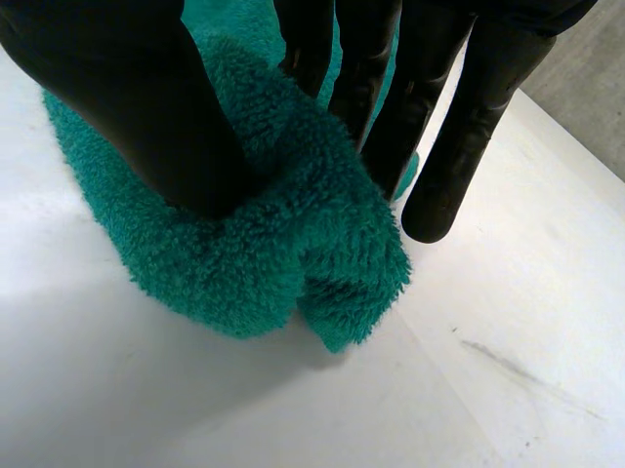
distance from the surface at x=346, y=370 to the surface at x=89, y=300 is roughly 8.5 centimetres
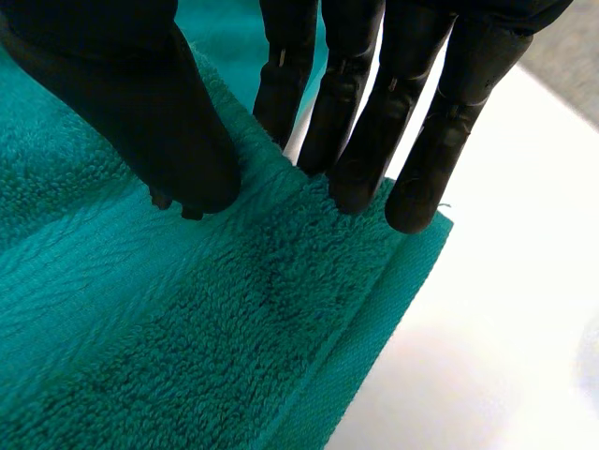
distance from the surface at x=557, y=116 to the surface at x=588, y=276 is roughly 27.5 centimetres
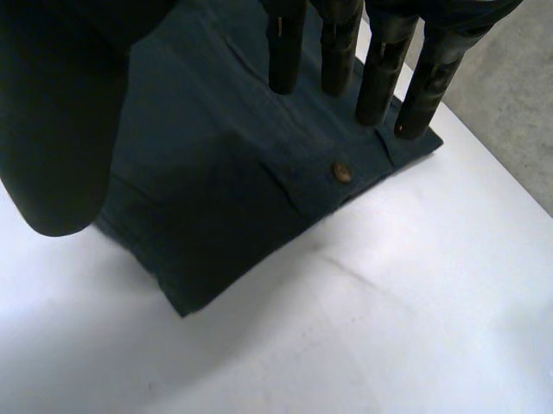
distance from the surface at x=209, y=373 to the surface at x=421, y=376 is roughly 13.3 centimetres
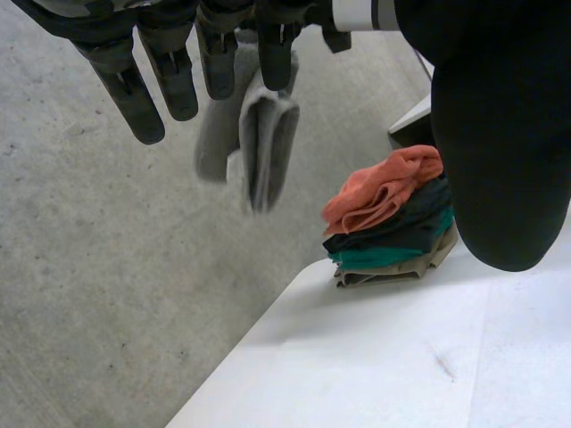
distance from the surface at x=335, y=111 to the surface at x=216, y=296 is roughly 96.2 centimetres
